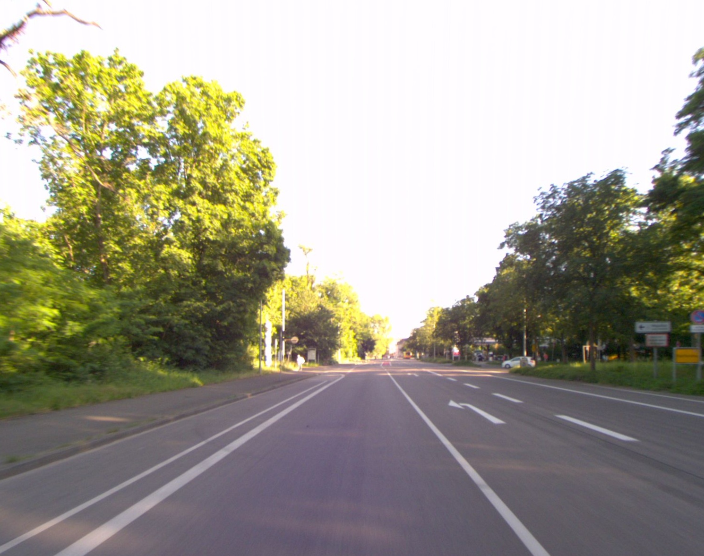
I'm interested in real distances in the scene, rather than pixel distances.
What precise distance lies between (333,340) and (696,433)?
192 feet

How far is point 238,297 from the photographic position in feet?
86.8

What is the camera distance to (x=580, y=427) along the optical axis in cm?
872

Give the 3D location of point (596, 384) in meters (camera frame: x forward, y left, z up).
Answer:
(22.08, -12.93, -5.66)

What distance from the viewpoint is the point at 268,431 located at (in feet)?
30.6

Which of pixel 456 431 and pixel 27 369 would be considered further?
pixel 27 369

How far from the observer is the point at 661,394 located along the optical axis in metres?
17.2

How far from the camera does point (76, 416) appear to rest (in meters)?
11.3

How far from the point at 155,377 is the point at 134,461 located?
42.7ft

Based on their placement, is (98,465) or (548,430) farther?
(548,430)

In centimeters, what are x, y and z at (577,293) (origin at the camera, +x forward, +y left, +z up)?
(2308, -1196, -89)

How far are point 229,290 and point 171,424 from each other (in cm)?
1661

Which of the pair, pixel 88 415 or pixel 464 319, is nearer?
pixel 88 415

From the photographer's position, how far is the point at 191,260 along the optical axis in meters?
28.3

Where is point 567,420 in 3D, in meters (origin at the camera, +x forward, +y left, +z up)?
(9.66, -5.07, -3.34)

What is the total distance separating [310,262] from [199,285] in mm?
46523

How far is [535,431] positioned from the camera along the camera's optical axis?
326 inches

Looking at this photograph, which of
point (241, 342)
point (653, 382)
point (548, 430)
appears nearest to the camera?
point (548, 430)

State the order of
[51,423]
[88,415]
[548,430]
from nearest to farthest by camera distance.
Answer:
1. [548,430]
2. [51,423]
3. [88,415]

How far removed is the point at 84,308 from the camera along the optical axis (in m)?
14.9

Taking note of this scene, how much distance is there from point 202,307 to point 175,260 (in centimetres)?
297

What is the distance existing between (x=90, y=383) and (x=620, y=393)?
20.8 meters

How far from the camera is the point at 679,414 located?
10906 mm
